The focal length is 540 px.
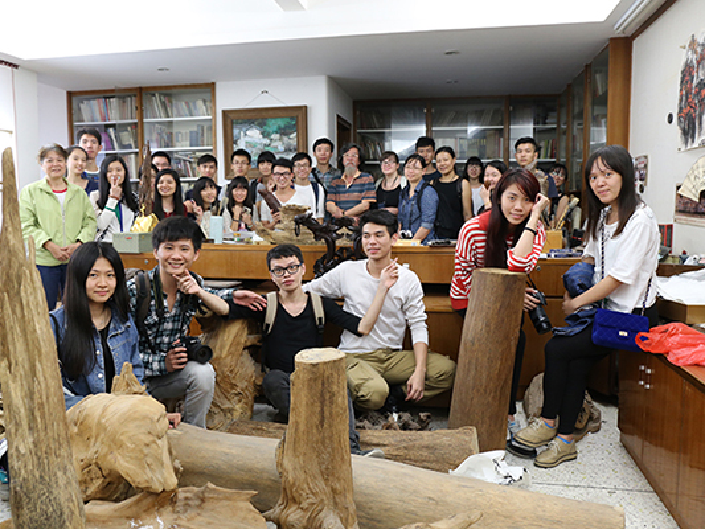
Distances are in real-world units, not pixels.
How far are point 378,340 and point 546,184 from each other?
2.18 m

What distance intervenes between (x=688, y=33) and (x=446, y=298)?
93.8 inches

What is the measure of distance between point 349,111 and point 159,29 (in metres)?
2.86

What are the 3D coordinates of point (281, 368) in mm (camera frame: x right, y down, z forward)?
(-331, 480, 2495)

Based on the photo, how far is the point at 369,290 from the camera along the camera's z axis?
2.61m

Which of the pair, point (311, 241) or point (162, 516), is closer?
point (162, 516)

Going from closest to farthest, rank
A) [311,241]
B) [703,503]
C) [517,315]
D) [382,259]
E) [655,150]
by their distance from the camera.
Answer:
[703,503] < [517,315] < [382,259] < [311,241] < [655,150]

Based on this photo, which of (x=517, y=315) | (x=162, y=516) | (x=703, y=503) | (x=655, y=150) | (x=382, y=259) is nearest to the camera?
(x=162, y=516)

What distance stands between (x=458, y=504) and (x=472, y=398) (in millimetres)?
852

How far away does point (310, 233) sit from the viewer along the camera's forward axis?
10.5 feet

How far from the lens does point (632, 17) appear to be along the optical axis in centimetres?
424

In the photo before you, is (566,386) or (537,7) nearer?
(566,386)

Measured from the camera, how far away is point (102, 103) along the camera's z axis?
22.6 feet

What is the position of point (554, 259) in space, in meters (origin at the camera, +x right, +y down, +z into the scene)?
(1.09, -0.02, 2.96)

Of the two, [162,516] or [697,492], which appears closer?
[162,516]

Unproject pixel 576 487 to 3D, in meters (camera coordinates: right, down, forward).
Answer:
(0.87, 0.86, 2.13)

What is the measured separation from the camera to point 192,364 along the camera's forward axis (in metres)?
2.33

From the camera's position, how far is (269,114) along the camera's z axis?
641 cm

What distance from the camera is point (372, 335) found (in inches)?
103

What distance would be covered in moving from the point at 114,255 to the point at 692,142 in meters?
3.37

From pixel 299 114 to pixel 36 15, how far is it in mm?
2802

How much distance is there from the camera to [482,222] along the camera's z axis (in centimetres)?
255

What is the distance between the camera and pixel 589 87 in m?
5.66
